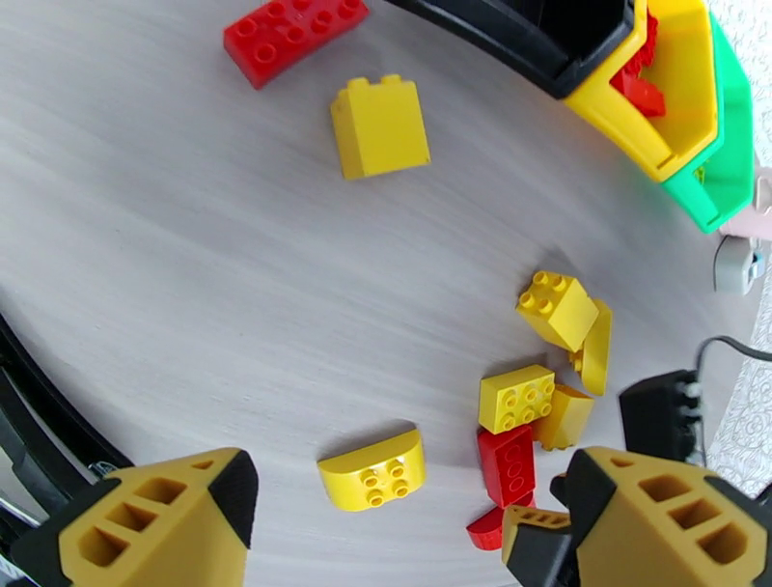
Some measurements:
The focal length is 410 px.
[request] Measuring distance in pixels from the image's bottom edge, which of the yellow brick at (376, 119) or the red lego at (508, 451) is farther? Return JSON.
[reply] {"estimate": "the yellow brick"}
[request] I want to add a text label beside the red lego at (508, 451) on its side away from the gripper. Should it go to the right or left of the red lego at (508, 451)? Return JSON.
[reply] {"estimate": "right"}
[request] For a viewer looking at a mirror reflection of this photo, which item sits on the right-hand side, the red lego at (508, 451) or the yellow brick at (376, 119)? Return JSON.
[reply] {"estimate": "the yellow brick"}
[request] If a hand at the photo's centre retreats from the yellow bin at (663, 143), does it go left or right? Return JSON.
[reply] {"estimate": "left"}
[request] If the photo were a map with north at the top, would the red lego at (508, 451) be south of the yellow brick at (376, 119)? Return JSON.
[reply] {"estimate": "yes"}
